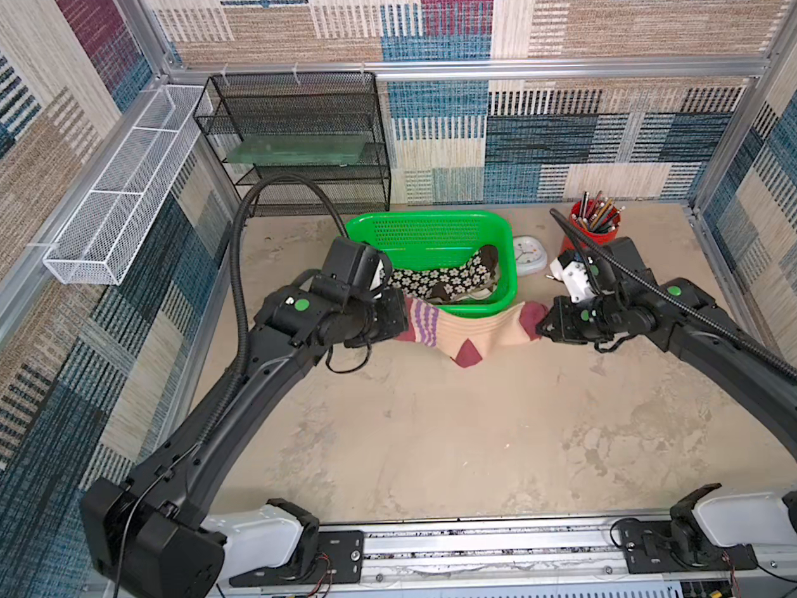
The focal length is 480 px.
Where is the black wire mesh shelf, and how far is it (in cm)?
(295, 140), 108.5 cm
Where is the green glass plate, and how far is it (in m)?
(341, 149), 1.086 m
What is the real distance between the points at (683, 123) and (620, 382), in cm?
60.2
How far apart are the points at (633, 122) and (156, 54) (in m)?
0.991
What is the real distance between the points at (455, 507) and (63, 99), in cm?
87.3
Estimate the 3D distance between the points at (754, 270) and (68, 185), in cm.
129.1
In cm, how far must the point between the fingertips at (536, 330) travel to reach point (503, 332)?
5.6
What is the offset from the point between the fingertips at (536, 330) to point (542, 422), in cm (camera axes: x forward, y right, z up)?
7.8, 2.4, -17.9
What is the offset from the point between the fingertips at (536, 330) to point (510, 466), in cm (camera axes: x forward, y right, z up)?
4.4, -3.8, -24.6
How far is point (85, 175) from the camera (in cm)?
74.0
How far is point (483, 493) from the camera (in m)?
0.812
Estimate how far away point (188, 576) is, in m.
0.402
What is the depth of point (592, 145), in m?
1.138
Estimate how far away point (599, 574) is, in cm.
73.9
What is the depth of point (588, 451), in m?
0.854
